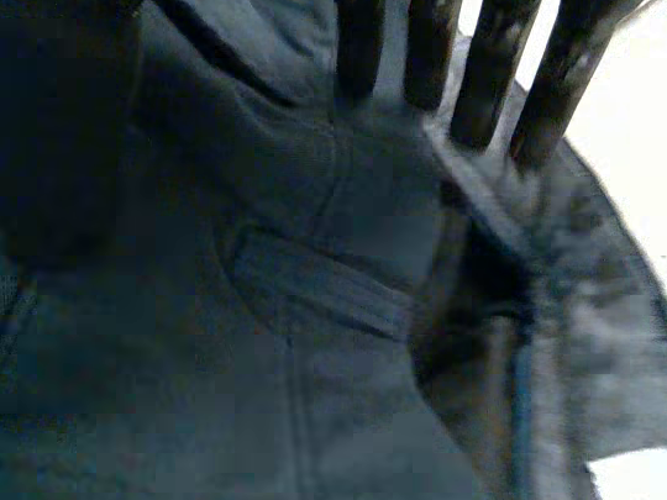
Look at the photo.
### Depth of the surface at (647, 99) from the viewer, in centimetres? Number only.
62.7

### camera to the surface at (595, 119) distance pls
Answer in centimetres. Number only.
67.6

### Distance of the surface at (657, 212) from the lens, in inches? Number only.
22.3

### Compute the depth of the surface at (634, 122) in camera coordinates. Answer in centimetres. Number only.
63.0

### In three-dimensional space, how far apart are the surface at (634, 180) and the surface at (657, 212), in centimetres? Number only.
5.7

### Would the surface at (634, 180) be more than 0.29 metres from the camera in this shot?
yes

